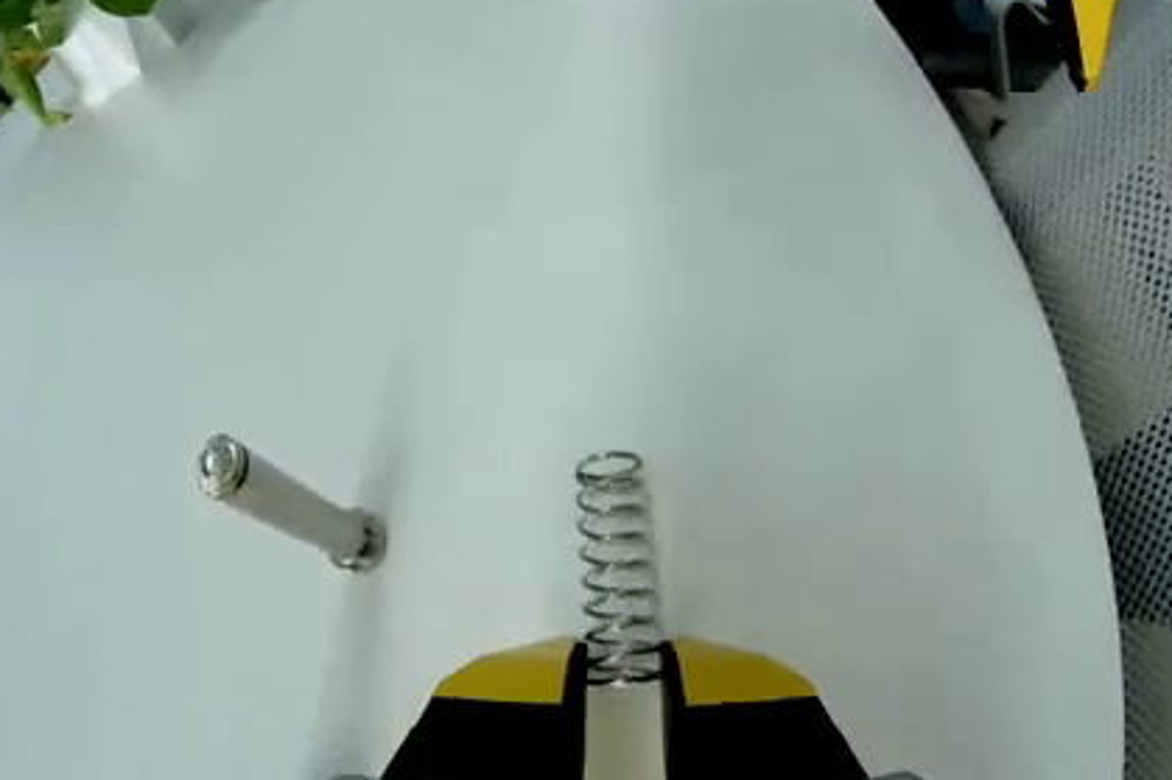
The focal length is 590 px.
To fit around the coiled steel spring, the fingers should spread 0.7 inches.
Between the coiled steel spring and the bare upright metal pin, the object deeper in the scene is the coiled steel spring.
